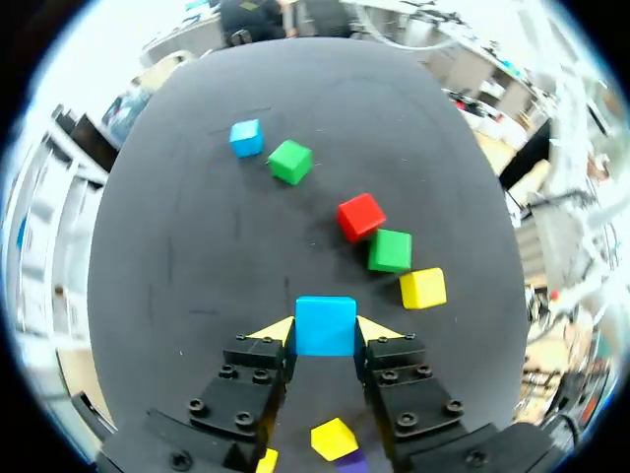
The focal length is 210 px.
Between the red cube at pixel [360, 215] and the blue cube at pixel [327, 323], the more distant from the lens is the red cube.
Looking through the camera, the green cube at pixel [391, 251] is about 16.6 cm away.
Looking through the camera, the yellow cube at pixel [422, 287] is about 15.9 cm away.
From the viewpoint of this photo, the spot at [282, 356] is 7.3 cm away.
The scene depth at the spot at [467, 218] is 21.6 cm.
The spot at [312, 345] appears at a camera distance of 9.6 cm.
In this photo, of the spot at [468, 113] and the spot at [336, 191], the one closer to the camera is the spot at [336, 191].
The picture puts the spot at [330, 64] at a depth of 30.1 cm.
